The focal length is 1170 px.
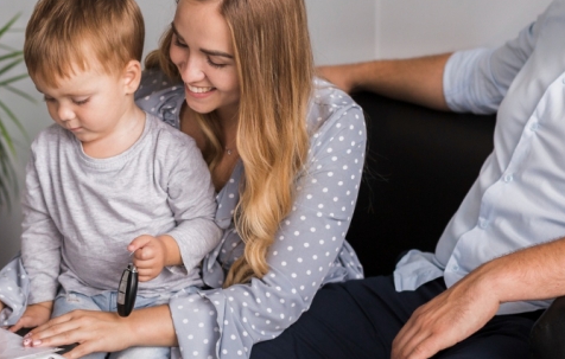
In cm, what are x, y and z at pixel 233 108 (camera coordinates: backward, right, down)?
(-213, -9, -13)

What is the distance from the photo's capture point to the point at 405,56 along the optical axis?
8.63 feet

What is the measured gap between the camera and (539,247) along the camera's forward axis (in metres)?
1.77

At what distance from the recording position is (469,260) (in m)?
2.11

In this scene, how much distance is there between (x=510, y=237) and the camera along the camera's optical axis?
2.06m

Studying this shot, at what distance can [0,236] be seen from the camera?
12.4ft

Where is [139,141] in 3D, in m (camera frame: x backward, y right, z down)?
(-2.00, -0.25, -0.07)

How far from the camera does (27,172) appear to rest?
208cm

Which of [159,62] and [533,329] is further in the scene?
[159,62]

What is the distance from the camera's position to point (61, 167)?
2.03m

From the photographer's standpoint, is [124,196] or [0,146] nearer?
[124,196]

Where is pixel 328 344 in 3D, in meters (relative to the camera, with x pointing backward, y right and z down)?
(-2.02, 0.08, 0.28)

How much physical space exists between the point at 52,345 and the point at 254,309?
0.36 meters

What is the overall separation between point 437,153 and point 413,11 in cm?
43

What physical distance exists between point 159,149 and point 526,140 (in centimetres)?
64

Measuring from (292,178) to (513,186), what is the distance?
39cm

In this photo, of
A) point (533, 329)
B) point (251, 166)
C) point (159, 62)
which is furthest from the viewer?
point (159, 62)

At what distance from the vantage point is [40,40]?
6.05 ft

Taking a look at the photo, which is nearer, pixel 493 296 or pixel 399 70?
pixel 493 296

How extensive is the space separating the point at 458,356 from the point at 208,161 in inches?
24.5

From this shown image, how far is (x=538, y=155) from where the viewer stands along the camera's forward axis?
2067 mm

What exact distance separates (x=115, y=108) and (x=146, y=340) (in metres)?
0.39

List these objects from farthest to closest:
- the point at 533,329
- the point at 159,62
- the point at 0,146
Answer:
the point at 0,146
the point at 159,62
the point at 533,329
